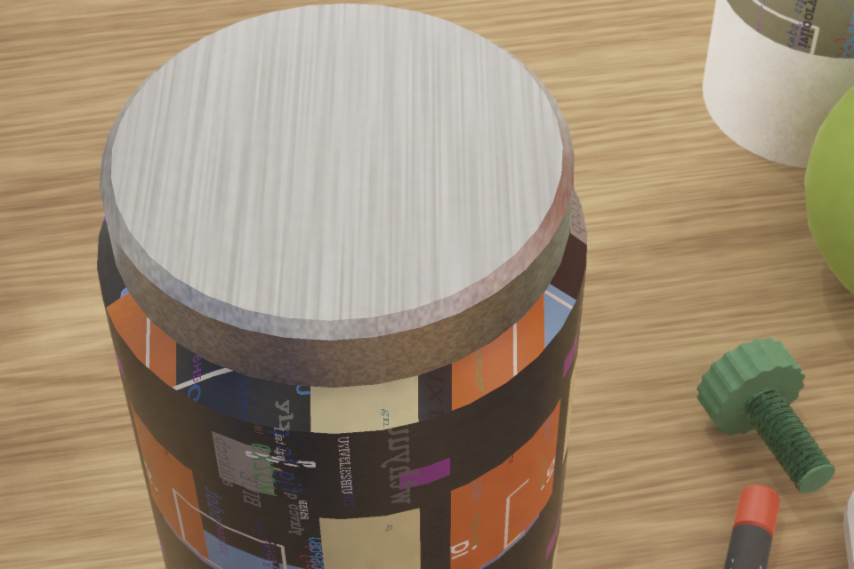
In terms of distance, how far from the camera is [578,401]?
40.1 centimetres

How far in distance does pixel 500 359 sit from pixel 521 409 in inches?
0.54

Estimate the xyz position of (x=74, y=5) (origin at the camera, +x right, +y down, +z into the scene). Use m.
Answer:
(-0.107, -0.085, 0.501)

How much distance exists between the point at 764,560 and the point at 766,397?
0.04m

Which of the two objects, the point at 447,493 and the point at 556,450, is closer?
the point at 447,493

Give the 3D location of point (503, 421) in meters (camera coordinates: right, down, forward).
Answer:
(0.012, 0.022, 0.259)

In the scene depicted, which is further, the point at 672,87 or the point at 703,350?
the point at 672,87

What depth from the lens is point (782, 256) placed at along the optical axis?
1.418 ft

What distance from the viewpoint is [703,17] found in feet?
1.63

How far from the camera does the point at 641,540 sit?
0.38 m

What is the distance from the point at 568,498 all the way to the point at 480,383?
0.458 ft

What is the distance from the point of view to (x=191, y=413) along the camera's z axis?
0.831 ft

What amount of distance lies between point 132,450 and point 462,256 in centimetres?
17.4

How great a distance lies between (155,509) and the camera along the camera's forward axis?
0.30 meters

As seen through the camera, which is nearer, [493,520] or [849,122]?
[493,520]

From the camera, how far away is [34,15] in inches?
19.61

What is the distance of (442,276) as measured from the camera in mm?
239
